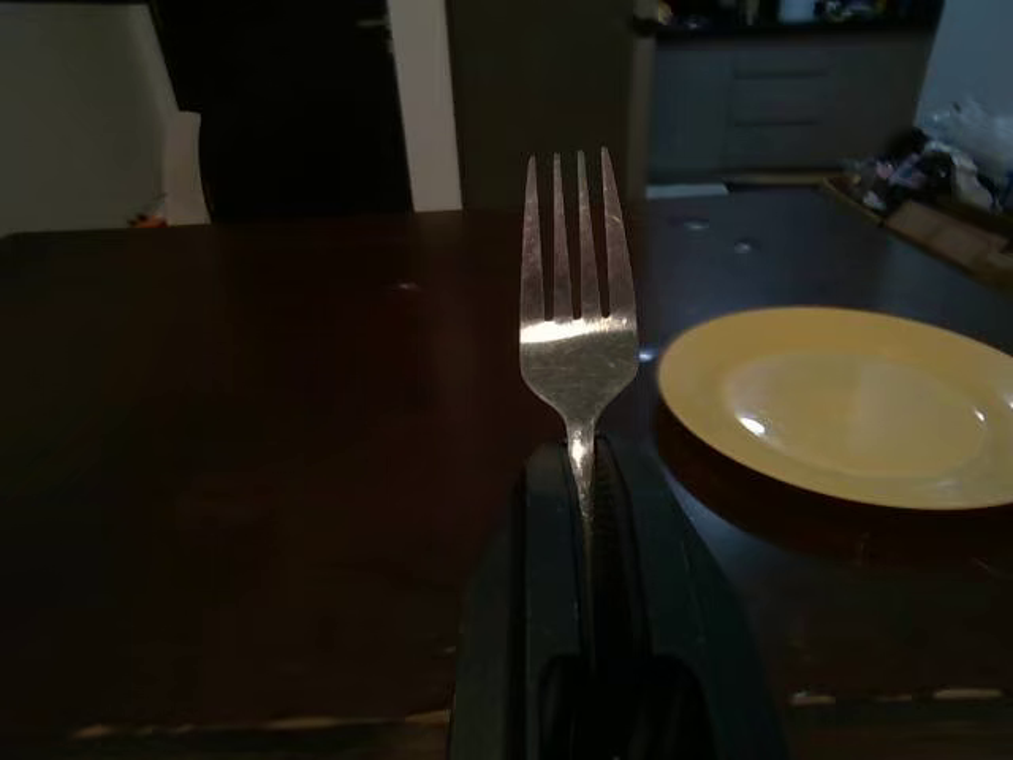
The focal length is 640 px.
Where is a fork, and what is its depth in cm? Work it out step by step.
Position in the image: (578, 360)
Edges: (527, 383), (627, 383)
Apparent span = 627 − 527 = 100 px
Real span ≈ 1.8 cm
Distance = focal length × real span ÷ apparent span = 640 × 1.8 ÷ 100 = 11.5 cm
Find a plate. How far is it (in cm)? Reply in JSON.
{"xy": [915, 391], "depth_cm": 35.8}
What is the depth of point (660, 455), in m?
0.34
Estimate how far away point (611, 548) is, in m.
0.08
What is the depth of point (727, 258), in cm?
58.8
